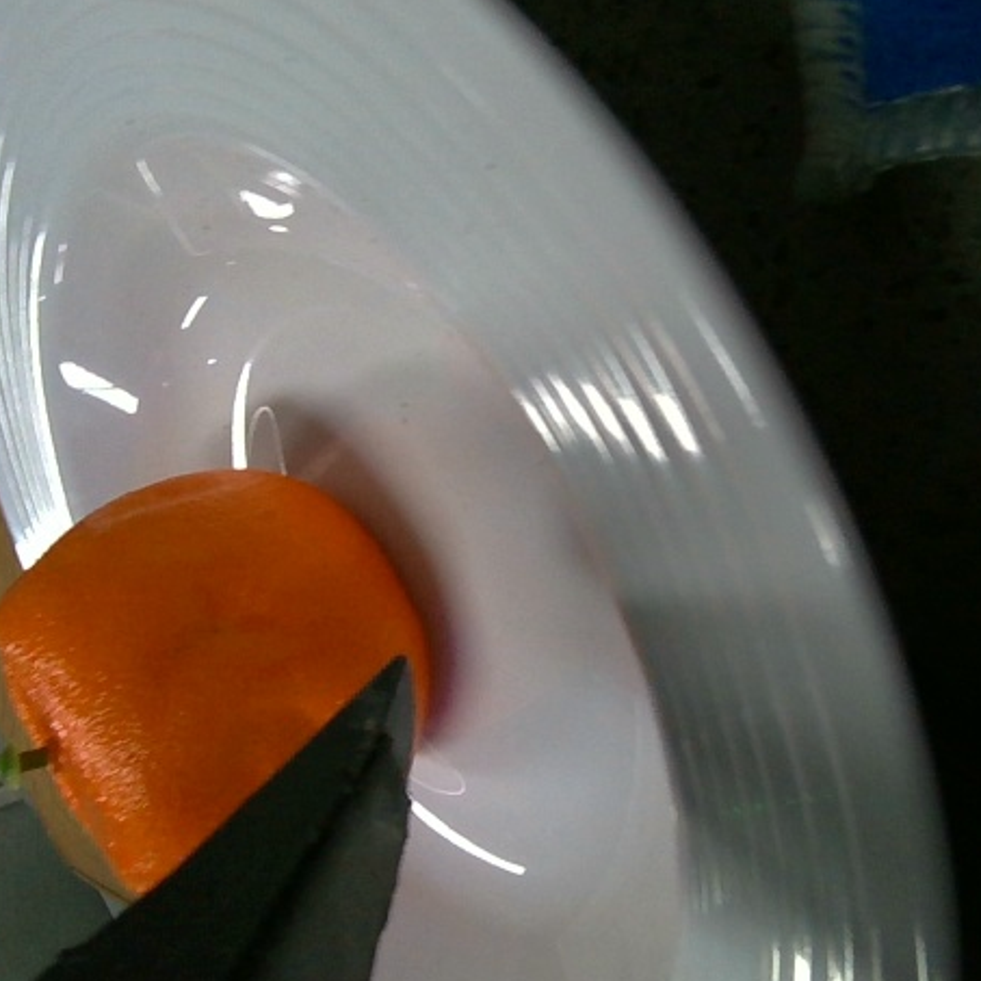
If you guide a person facing the camera toward the orange located at column 198, row 626 by clock directions, with 12 straight ahead, is it closer to 3 o'clock or 9 o'clock?
Answer:
3 o'clock.
The orange located at column 198, row 626 should sit in the middle of the final image. Trimming is not allowed, only adding canvas: which side, right or left?
Answer:
Left.
